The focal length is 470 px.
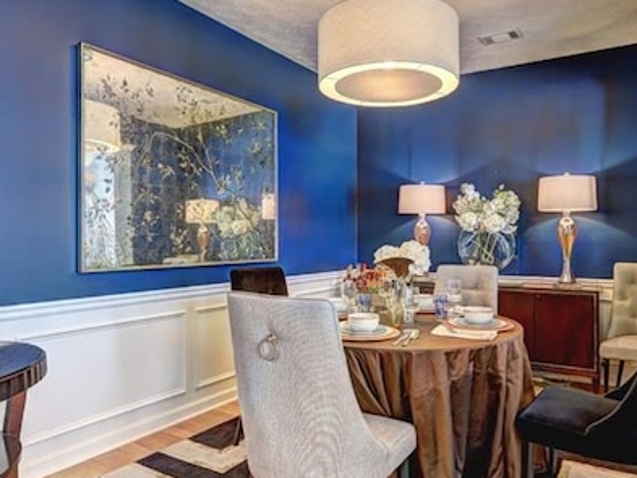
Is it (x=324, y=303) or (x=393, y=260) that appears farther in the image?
(x=393, y=260)

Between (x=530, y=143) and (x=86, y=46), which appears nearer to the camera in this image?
(x=86, y=46)

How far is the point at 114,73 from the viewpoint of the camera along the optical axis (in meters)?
2.85

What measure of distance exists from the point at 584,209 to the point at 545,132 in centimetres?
88

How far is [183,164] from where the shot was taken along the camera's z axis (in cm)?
324

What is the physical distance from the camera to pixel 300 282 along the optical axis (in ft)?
13.9

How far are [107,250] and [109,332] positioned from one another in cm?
48

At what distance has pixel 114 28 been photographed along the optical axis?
289 cm

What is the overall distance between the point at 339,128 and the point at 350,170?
46cm

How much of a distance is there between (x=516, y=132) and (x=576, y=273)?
138 cm

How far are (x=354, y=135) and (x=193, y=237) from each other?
2380 millimetres

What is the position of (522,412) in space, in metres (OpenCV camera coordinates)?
(0.87, 0.74, 1.95)

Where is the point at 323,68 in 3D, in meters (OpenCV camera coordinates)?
(0.03, -0.83, 2.31)

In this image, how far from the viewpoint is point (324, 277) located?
180 inches

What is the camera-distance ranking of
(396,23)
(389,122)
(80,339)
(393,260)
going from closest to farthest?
1. (396,23)
2. (80,339)
3. (393,260)
4. (389,122)

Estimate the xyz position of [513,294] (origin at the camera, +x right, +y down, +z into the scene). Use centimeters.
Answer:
(160, 45, 376)

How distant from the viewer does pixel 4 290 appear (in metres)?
2.42

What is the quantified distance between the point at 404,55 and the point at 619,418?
1.68 m

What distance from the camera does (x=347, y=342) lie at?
194cm

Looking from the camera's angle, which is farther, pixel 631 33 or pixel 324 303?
pixel 631 33

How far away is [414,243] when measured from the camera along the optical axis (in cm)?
343

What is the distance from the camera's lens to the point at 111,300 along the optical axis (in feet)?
9.27

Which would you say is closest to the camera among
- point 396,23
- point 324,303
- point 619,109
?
point 324,303
